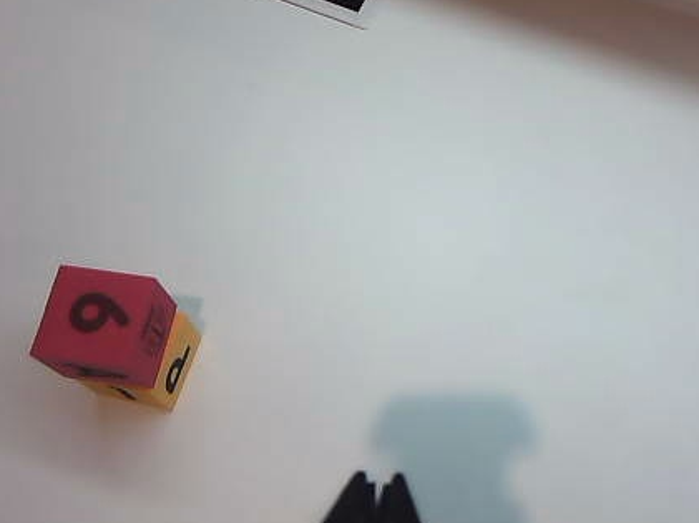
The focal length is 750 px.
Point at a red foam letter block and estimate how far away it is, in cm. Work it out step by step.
Location: (105, 322)
Edge pixels: (90, 377), (119, 273)
Size in pixels = √((119 − 90)² + (377 − 273)²) = 108 px
Real size ≈ 5.7 cm
Depth = focal length × real size ÷ size in pixels = 750 × 5.7 ÷ 108 = 39.6 cm
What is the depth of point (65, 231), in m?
0.523
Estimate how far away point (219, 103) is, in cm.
57.7
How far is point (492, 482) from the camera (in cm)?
47.7
